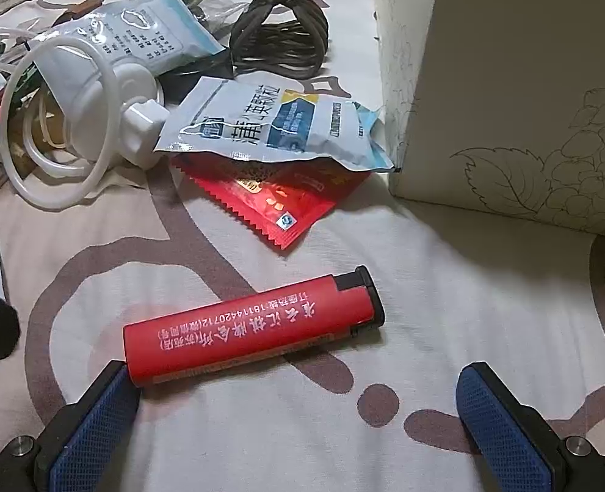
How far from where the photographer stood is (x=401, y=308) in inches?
4.80

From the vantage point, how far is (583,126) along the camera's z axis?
0.345ft

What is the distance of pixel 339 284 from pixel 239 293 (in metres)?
0.034

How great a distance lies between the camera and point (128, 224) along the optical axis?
140 millimetres

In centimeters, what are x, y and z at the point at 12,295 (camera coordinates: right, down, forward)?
(-11.7, 1.9, 11.8)

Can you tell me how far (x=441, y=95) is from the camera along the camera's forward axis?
11.3 cm

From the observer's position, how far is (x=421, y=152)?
0.133m

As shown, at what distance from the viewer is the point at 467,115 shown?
0.116 metres

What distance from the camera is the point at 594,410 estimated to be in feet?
0.315

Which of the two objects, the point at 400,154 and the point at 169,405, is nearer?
the point at 169,405

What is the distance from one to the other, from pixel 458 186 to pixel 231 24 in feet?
0.610

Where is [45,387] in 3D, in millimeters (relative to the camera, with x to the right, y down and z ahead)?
(-86, 46, 98)

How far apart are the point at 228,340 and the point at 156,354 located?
2.2 centimetres

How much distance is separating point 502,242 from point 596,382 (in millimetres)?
70

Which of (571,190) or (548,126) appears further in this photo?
(571,190)

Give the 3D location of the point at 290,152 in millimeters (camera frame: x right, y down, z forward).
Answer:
(-5, -36, 142)

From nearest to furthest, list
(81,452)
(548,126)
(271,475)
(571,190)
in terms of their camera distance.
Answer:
1. (81,452)
2. (271,475)
3. (548,126)
4. (571,190)

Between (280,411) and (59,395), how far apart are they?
0.240 ft

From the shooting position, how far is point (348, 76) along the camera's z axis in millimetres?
212

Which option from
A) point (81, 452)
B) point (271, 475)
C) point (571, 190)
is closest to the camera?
point (81, 452)

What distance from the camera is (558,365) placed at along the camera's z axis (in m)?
0.108

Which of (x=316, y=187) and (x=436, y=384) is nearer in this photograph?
(x=436, y=384)

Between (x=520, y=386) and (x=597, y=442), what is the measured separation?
0.041 metres
